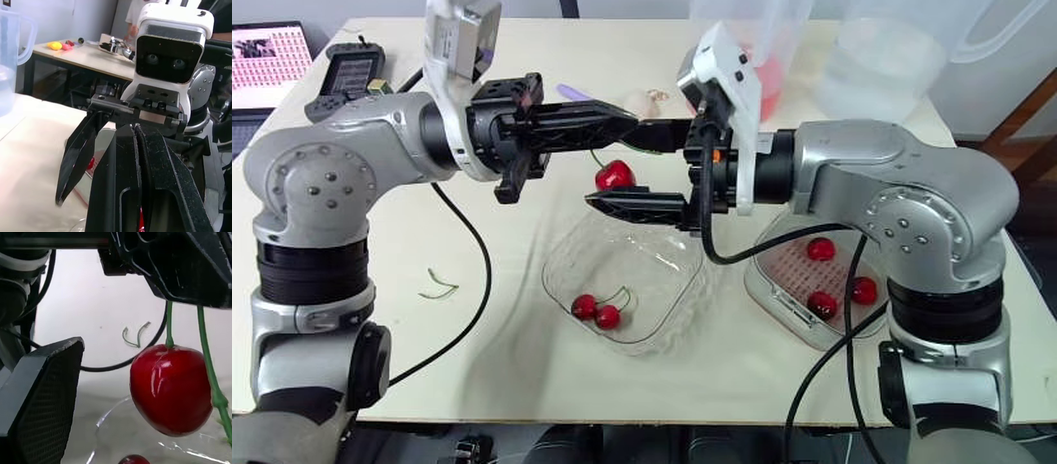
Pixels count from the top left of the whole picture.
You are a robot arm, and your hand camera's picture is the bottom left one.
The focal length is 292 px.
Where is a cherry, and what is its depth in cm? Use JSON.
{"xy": [170, 388], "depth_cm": 8.9}
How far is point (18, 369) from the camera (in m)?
0.068
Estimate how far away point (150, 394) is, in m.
0.091
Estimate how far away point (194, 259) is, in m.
0.063
